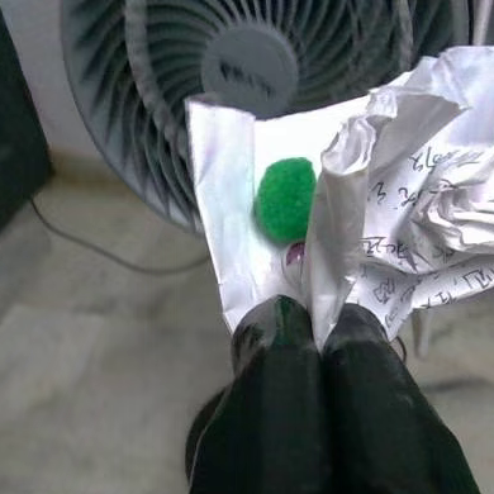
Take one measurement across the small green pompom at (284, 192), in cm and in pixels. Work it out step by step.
True span ≈ 2.0 cm
Edge pixels: (275, 244), (290, 159)
Span in the image = √((290 − 275)² + (244 − 159)²) = 86 px
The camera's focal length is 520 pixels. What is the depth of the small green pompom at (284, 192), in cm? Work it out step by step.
Depth = focal length × true span ÷ span in the image = 520 × 2.0 ÷ 86 = 12.1 cm
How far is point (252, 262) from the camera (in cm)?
11.9
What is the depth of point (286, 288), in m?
0.12
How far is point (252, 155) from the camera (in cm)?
12.8
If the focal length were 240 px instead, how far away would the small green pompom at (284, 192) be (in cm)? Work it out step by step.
Depth = focal length × true span ÷ span in the image = 240 × 2.0 ÷ 86 = 5.6 cm
